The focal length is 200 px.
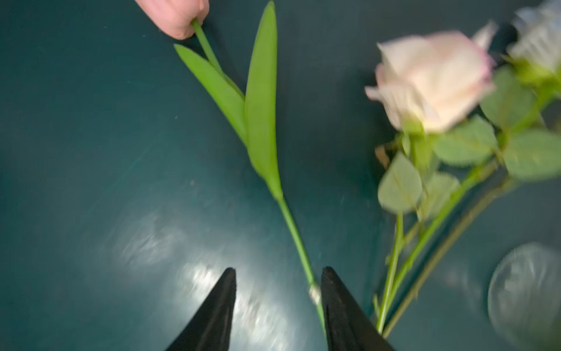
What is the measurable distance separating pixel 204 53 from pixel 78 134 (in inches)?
3.93

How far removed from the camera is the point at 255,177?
0.484 ft

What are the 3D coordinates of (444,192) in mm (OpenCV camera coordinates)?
(137, 17, 161)

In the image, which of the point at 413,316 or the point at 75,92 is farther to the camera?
the point at 413,316

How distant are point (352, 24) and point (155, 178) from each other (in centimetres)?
17.9

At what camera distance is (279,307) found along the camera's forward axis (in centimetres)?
15.6

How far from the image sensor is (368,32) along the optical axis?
0.489 ft

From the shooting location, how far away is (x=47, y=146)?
13.1 cm

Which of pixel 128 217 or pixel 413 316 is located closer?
pixel 128 217

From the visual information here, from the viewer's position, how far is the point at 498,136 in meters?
0.151

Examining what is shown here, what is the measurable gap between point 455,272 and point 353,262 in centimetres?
9.6

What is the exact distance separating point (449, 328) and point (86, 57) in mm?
350

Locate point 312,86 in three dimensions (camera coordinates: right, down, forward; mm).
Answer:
(26, -59, 147)

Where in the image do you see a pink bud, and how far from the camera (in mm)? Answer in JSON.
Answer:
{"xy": [176, 15], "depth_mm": 111}

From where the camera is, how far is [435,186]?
16.0cm

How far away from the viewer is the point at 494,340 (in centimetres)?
18.2

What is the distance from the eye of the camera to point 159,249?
143mm

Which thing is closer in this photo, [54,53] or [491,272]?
[54,53]
